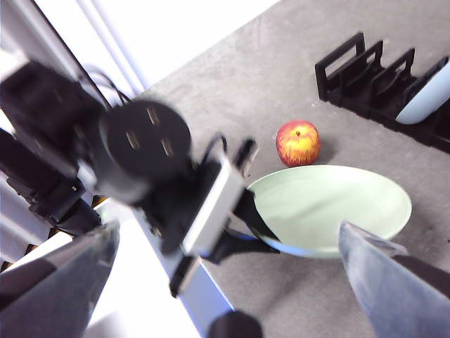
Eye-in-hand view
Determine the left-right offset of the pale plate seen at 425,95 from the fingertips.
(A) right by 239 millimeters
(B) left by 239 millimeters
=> A
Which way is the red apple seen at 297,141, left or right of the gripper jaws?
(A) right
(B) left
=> A
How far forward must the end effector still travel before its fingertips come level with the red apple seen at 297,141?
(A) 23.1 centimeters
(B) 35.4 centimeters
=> B
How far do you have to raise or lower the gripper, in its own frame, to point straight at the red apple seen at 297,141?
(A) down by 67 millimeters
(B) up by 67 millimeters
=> A
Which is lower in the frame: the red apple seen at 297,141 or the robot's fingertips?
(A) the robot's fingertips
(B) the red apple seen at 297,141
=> A
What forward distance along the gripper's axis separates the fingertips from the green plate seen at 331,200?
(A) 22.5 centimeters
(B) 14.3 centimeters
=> A
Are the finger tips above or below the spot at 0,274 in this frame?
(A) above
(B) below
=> A
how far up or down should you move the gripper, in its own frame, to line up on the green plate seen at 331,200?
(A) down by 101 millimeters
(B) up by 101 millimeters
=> A
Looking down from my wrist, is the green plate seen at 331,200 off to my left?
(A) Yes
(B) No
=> B
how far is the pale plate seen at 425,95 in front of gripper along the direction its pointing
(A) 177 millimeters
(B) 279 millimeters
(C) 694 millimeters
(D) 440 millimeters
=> B
